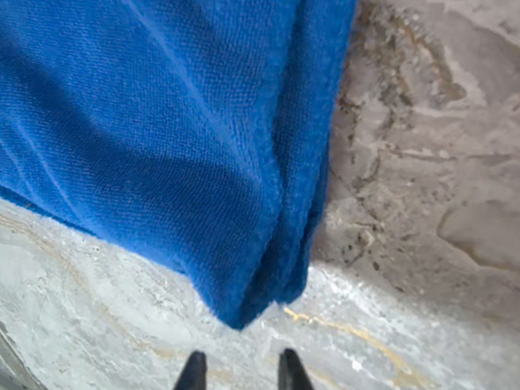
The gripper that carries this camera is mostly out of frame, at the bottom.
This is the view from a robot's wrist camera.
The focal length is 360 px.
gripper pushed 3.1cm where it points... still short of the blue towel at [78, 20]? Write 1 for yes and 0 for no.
1
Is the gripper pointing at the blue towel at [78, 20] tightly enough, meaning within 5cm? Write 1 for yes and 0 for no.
0
